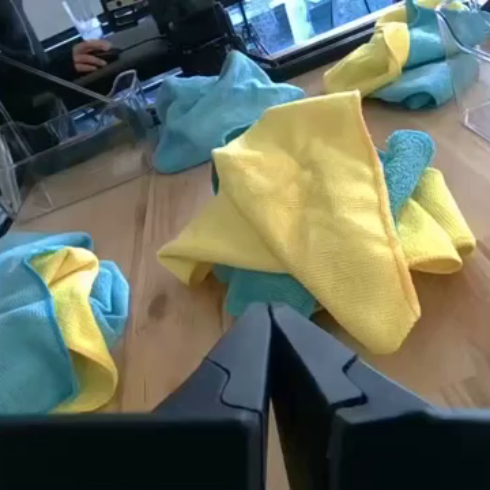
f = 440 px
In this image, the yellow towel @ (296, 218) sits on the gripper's right.
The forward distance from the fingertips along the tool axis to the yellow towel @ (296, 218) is 18.3 centimetres.
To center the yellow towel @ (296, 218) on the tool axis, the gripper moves 3.1 centimetres right and 2.9 centimetres down.
